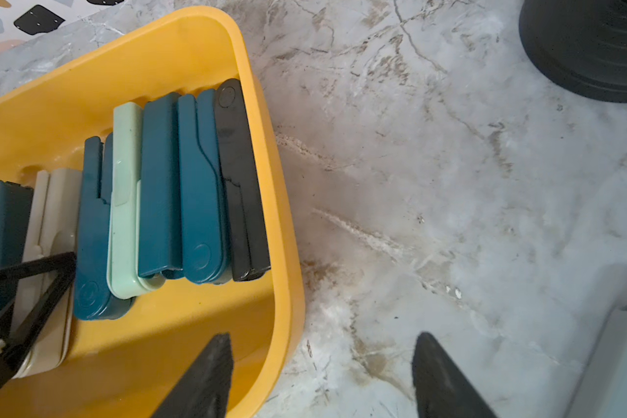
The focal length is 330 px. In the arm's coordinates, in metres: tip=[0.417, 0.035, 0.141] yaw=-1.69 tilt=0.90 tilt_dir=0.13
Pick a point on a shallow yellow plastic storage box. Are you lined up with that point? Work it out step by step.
Shallow yellow plastic storage box: at (72, 413)
Going straight down, the gripper lands at: (383, 332)
Gap right in the image: about -0.228 m
Gap up in the image: about -0.056 m
Image right, in the arm's axes = (cos(yaw), sin(yaw)) = (cos(-1.69), sin(-1.69)) = (-0.119, -0.993)
Image up, in the arm's axes = (-sin(yaw), cos(yaw)) = (0.993, -0.119)
Move = gap right * image right + gap up * image up = -0.228 * (-0.119, -0.993) + (-0.056) * (0.993, -0.119) = (-0.028, 0.233) m
Target = tip + move = (0.417, 0.035) + (-0.028, 0.233) = (0.389, 0.268) m
Distance to move = sqrt((-0.028)^2 + 0.233^2) = 0.235 m
Lined up (within 0.02 m)? 0.235 >= 0.02, so no
